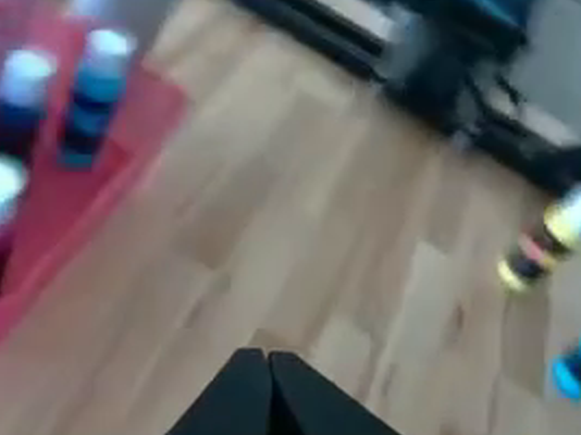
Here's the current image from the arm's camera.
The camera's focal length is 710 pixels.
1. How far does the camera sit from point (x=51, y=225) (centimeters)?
44.0 cm
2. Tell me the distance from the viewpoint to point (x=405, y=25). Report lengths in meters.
0.775 m
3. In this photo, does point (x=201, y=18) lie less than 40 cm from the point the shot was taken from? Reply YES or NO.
NO
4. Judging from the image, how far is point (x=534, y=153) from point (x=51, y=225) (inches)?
21.3 in
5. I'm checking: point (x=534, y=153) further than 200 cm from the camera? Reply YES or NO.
NO
